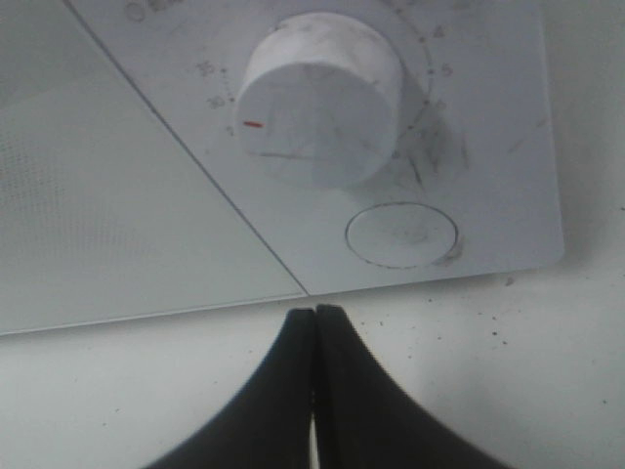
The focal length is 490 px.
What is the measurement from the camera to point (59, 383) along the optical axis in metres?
0.256

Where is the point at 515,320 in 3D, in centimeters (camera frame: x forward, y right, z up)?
(17.5, 7.2, -3.7)

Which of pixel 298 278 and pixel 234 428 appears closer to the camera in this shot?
pixel 234 428

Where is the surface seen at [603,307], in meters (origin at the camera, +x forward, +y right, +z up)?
(0.165, 0.097, -0.031)

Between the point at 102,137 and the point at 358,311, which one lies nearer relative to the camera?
the point at 102,137

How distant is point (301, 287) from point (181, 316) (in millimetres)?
86

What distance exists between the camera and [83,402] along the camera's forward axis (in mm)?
240

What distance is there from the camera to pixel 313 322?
105mm

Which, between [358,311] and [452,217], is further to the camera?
[358,311]

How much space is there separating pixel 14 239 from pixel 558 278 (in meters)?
0.207

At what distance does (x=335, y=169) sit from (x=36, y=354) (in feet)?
0.811

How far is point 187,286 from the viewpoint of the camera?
0.666ft

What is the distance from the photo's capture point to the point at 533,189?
13.6cm

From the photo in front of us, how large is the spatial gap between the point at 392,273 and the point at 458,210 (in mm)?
40

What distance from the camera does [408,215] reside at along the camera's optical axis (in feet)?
0.492

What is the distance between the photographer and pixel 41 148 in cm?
14.9

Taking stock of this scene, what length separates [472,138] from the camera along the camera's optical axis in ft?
0.408

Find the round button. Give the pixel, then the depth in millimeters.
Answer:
(400, 235), 158 millimeters
